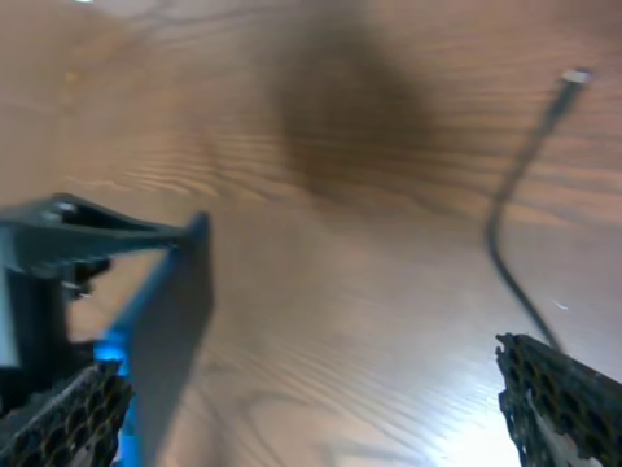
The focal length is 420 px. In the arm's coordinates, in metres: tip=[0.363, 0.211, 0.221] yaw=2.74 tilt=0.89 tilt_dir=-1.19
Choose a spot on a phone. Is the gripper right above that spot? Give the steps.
Phone: at (165, 326)
Going straight down, the gripper lands at: (536, 330)
Offset right in the picture ≈ -0.110 m
Offset up in the picture ≈ 0.006 m
Picture right, in the arm's axes = (cos(yaw), sin(yaw)) = (cos(2.74), sin(2.74)) = (-0.920, 0.391)
Picture up, in the arm's axes = (-sin(yaw), cos(yaw)) = (-0.391, -0.920)
Move = offset right × picture right + offset up × picture up = -0.110 × (-0.920, 0.391) + 0.006 × (-0.391, -0.920) = (0.099, -0.049) m
Target = tip + move = (0.363, 0.211) + (0.099, -0.049) = (0.462, 0.162) m
Distance to move = √(0.099² + (-0.049)²) = 0.110 m
Lined up (within 0.02 m)? 0.110 ≥ 0.02, so no
